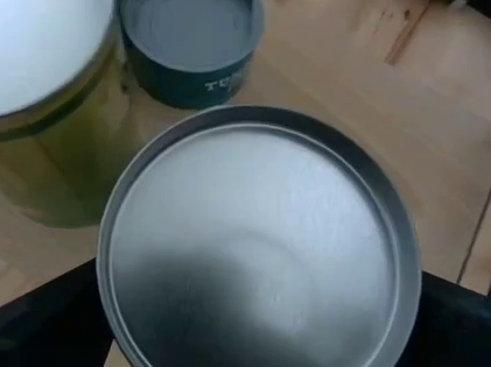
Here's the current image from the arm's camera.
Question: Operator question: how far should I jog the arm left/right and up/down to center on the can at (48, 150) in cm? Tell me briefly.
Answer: Correction is 5.5 centimetres left and 3.5 centimetres up.

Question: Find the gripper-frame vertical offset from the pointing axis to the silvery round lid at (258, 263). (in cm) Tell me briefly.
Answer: That's 1.4 centimetres up, gripper frame.

